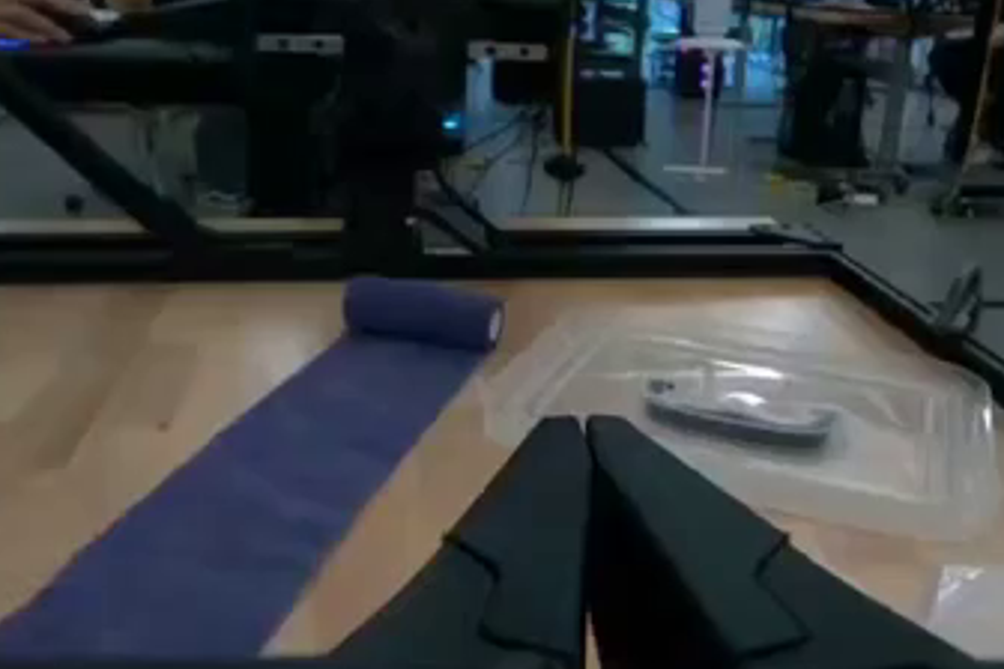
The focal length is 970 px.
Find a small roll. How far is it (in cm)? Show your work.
Position in the image: (434, 315)
Edge pixels: (344, 300), (503, 324)
Apparent span = √((503 − 344)² + (324 − 300)²) = 161 px
Actual span ≈ 11.1 cm
Distance from the camera = focal length × actual span / apparent span = 970 × 11.1 / 161 = 66.9 cm
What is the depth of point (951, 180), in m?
4.900
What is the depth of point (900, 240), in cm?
425.0
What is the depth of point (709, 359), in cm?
63.4
